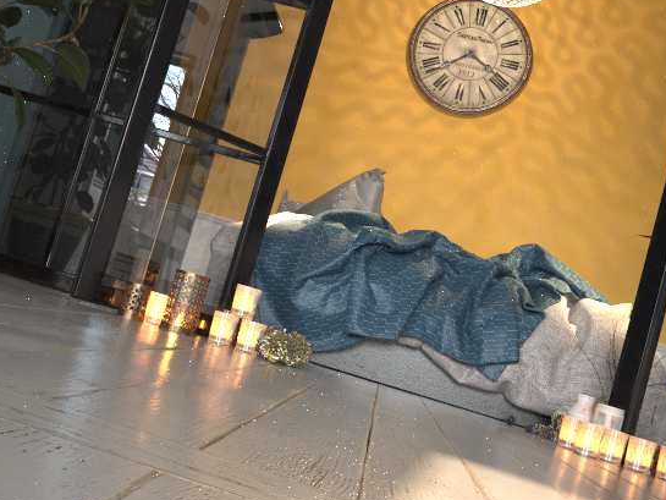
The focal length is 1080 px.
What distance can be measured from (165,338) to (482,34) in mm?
4142

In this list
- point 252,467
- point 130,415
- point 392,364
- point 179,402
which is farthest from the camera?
point 392,364

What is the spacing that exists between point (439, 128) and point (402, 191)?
0.43m

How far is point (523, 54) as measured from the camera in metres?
6.41

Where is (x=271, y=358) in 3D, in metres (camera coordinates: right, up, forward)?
(-0.18, -0.32, 3.22)

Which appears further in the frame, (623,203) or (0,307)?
(623,203)

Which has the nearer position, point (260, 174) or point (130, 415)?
point (130, 415)

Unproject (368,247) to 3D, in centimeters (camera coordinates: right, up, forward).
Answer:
(13, 1, 416)

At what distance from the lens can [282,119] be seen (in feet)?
12.2

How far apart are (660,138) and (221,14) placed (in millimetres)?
3638

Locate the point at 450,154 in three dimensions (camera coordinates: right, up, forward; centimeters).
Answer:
(69, 56, 642)

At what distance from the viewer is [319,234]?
14.0ft

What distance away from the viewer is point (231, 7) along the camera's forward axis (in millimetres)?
3532

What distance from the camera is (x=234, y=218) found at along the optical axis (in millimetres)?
3659

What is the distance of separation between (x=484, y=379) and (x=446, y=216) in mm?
2436

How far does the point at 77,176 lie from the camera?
3796mm

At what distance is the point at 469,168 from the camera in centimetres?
641

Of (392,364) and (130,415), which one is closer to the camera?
(130,415)

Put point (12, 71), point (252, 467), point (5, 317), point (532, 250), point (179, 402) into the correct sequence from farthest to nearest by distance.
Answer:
point (532, 250), point (12, 71), point (5, 317), point (179, 402), point (252, 467)

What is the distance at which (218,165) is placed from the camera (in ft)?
11.8

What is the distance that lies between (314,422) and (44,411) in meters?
0.79

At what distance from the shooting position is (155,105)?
338cm

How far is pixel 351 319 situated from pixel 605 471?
53.0 inches
